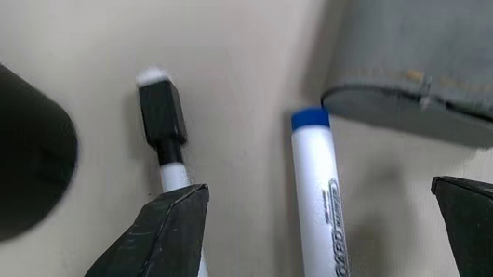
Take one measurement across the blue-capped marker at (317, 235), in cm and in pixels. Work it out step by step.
Real size ≈ 1.3 cm
Opposite edges: (301, 237), (344, 233)
Size in pixels = √((344 − 301)² + (237 − 233)²) = 43 px
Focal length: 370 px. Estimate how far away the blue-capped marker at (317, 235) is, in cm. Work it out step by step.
Depth = focal length × real size ÷ size in pixels = 370 × 1.3 ÷ 43 = 11.2 cm
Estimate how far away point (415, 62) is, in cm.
10.8
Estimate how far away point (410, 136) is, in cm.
12.5
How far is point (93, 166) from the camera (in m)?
0.137
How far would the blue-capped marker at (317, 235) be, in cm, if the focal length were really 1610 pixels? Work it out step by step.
Depth = focal length × real size ÷ size in pixels = 1610 × 1.3 ÷ 43 = 48.7 cm
